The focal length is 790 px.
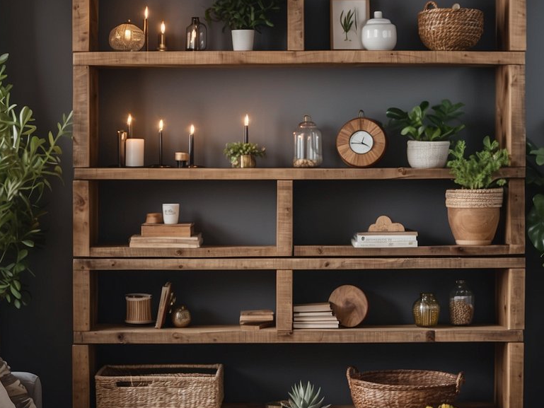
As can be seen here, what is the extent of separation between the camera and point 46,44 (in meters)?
3.91

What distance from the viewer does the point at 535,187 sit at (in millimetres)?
3982

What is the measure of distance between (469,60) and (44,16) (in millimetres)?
2083

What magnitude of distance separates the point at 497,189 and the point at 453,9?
854 mm

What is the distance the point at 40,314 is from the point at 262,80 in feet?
5.34

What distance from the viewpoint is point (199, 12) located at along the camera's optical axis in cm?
393

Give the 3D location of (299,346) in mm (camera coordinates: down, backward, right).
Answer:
(718, -3966, 139)

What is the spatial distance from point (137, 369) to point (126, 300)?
0.36 m

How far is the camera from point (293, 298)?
3.92m

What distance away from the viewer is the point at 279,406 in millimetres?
3750

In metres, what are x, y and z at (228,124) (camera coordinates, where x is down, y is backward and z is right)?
(-0.40, -3.94, -0.22)

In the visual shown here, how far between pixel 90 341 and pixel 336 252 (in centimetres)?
122

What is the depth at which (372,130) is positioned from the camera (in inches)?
148

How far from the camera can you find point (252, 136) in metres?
3.95

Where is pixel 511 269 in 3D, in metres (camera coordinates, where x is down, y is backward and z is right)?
(0.31, -3.69, 1.11)

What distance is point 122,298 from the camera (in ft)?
12.9

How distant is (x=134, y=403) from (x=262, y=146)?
4.55 feet

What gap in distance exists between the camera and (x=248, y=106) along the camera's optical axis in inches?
155
